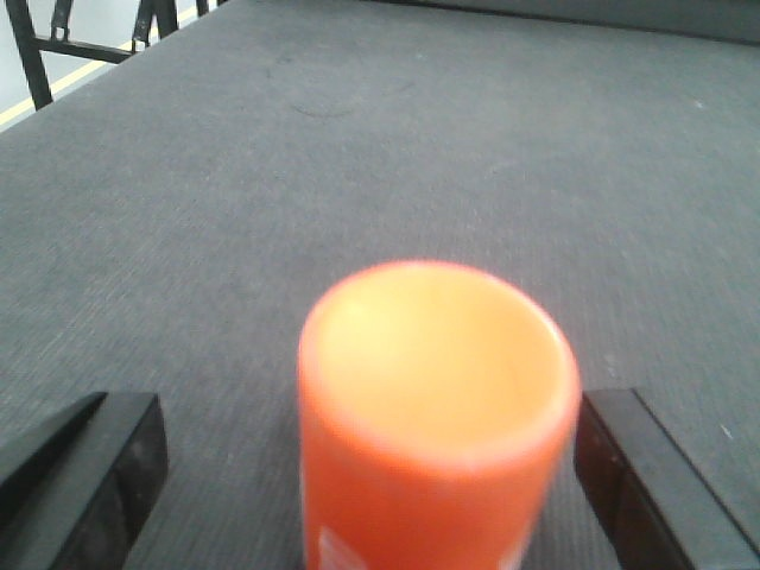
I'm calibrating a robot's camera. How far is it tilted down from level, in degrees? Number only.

41

